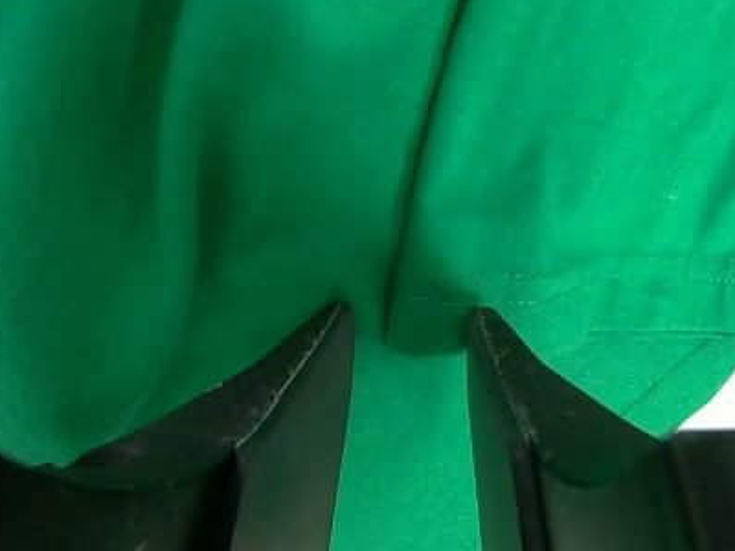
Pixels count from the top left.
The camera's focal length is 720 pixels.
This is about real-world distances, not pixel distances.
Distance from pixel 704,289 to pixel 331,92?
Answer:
Roughly 12.5 centimeters.
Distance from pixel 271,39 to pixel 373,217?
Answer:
Roughly 4.2 centimeters.
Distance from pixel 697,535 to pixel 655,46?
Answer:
Roughly 14.6 centimeters.
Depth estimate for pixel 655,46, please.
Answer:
Roughly 15.4 centimeters.
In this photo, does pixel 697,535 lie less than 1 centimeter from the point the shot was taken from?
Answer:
No.
